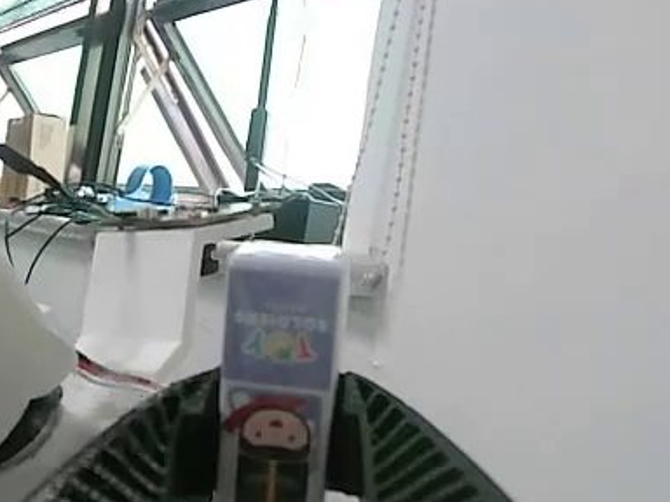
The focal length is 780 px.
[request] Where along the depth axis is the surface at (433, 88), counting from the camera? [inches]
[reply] 26.3 in
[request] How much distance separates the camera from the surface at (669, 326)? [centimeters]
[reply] 51.3 cm
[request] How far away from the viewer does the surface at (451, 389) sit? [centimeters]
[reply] 64.0 cm
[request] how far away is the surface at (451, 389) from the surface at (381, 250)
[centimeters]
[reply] 13.8 cm
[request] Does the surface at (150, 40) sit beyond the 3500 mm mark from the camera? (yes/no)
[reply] no
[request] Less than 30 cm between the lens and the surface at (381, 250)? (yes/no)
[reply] no
